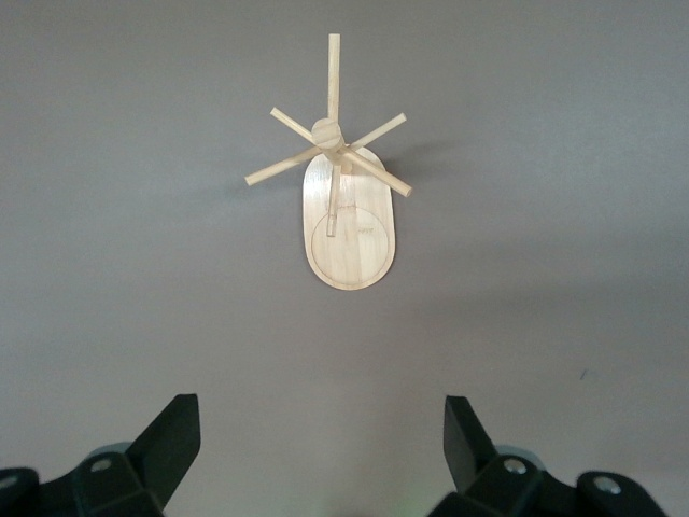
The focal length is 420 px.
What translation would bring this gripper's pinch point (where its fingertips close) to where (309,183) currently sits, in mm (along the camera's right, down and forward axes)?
(-48, -182, 466)

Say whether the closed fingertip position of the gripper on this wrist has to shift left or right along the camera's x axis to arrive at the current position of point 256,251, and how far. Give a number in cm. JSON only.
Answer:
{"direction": "left", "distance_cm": 13.2}

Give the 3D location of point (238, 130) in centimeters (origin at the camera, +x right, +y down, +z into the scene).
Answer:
(-16.5, -20.0, 62.9)

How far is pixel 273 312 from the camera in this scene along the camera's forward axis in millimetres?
662

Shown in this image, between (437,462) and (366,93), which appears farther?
(437,462)

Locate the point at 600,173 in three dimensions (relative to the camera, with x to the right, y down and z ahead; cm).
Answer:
(37.7, -13.3, 61.8)

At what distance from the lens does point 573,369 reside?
65.6 cm

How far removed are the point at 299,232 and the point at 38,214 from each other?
41.8 cm

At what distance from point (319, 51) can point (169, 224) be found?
348 millimetres

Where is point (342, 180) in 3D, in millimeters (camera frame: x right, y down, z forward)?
(-8, -124, 625)

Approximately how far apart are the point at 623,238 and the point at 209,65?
67.7 centimetres

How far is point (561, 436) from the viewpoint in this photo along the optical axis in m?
0.670

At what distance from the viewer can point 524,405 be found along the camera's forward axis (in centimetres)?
66.6

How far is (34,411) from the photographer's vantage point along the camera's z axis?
69.7cm

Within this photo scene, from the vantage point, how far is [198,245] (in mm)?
653

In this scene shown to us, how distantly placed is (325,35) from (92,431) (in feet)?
2.434

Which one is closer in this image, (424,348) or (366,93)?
(366,93)

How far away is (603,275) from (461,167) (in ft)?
0.903

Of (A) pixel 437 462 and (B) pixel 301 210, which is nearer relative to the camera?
(B) pixel 301 210

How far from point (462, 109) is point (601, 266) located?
0.320m

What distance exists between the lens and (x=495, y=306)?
0.648m

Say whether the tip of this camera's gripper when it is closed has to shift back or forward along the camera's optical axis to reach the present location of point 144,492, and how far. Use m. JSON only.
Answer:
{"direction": "back", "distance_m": 0.077}

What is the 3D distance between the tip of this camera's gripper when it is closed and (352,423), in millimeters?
552

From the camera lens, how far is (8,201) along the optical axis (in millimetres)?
654

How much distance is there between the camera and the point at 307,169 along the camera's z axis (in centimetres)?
62.7
